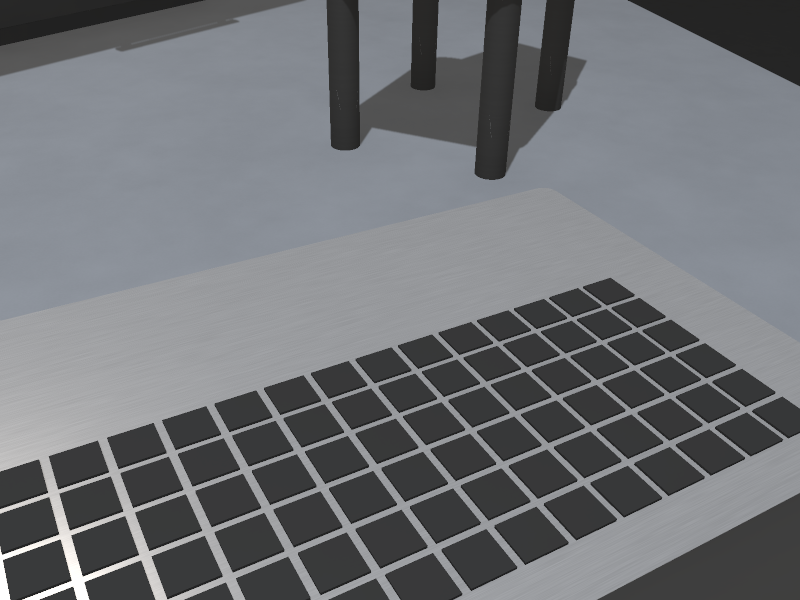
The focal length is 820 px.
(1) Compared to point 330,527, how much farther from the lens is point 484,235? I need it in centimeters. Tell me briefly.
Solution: 15.8 cm, approximately.
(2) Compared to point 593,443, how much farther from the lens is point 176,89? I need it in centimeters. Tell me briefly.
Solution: 33.2 cm, approximately.
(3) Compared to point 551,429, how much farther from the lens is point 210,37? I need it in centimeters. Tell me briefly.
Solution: 44.3 cm, approximately.
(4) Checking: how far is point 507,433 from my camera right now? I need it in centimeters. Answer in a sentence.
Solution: Point 507,433 sits about 28.6 cm away.
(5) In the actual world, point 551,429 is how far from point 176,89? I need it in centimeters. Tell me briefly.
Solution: About 44.4 cm.
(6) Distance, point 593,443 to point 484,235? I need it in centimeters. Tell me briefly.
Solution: Looks like 15.2 cm.
